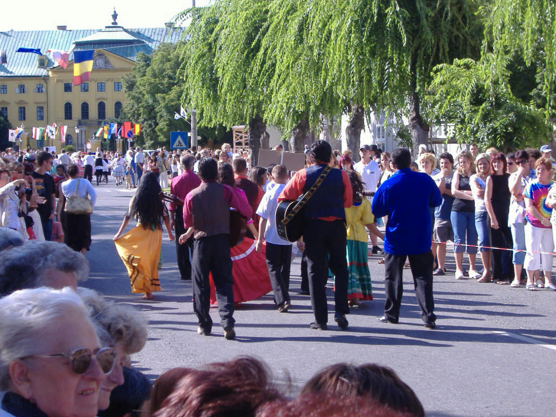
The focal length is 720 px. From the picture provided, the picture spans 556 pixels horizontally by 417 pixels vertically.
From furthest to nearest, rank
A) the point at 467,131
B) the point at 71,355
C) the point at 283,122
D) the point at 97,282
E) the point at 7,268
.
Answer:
the point at 283,122, the point at 467,131, the point at 97,282, the point at 7,268, the point at 71,355

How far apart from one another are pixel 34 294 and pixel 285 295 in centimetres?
625

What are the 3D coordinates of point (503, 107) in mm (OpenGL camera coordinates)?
(4389, 1964, -14031)

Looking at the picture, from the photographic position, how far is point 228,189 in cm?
709

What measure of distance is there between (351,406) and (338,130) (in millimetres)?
19110

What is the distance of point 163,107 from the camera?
6306 centimetres

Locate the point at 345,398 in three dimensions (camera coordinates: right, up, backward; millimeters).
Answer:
(135, -380, -1443)

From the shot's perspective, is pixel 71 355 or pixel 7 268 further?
pixel 7 268

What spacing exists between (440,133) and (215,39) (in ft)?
50.5

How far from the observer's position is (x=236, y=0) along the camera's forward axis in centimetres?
2137

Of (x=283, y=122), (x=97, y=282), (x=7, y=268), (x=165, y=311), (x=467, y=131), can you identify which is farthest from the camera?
(x=283, y=122)

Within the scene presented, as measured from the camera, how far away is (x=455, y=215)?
10.7 meters

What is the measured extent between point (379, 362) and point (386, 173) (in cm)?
740

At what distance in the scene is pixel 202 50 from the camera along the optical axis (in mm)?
22795

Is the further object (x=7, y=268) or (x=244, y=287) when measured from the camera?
(x=244, y=287)

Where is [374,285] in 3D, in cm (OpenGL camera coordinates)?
(133, -107, -995)

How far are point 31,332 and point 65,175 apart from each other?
34.0 feet

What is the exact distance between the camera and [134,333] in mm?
2770

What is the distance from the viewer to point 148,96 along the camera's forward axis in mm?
66246

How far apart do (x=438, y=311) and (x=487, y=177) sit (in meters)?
2.59

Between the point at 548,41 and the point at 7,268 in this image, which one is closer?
the point at 7,268

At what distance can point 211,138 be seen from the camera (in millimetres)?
61466

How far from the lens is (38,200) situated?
1030 centimetres
